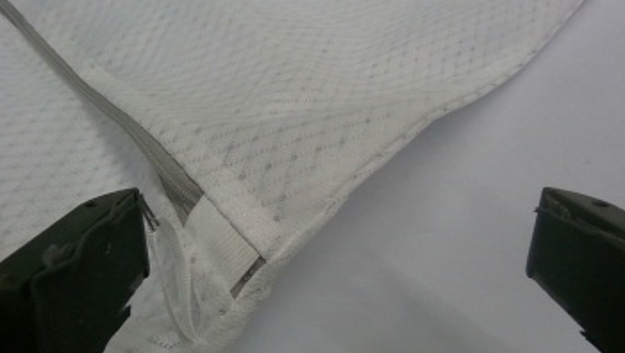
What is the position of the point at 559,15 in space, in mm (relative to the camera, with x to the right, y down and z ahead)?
(131, -86, 208)

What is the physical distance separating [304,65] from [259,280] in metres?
0.111

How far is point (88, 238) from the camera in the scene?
0.067 meters

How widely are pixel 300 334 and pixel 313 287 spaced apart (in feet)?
0.056

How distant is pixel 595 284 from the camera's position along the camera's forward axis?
72 millimetres

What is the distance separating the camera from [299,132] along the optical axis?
163 millimetres

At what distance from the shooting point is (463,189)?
6.65 inches

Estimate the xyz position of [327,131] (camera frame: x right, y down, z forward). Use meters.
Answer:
(0.006, -0.019, 0.164)

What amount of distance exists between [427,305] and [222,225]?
0.265 ft

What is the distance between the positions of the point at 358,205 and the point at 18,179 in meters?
0.145

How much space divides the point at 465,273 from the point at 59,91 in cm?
19.9

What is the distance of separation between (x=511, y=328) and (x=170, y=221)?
130mm

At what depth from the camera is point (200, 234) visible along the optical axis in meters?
0.135

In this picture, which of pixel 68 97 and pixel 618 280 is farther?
pixel 68 97

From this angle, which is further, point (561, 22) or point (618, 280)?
point (561, 22)

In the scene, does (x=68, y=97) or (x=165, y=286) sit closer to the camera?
(x=165, y=286)

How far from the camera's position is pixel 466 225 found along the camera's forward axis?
0.528 feet

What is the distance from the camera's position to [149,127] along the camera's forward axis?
0.162m

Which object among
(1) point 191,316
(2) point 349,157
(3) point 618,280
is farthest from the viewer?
(2) point 349,157

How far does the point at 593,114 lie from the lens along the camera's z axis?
0.185m

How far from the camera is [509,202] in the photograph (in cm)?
16.6

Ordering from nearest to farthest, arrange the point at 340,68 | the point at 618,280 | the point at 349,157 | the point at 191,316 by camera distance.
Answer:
1. the point at 618,280
2. the point at 191,316
3. the point at 349,157
4. the point at 340,68

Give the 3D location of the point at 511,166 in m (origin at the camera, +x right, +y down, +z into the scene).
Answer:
(0.089, -0.004, 0.175)
